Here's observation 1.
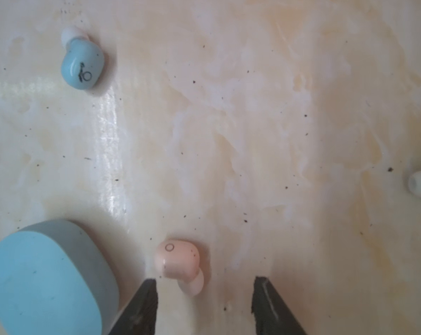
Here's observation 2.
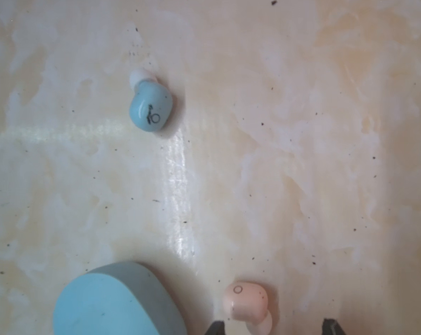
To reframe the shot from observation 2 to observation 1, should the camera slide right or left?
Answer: right
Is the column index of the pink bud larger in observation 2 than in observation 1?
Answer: yes
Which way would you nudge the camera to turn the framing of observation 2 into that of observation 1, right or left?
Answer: right
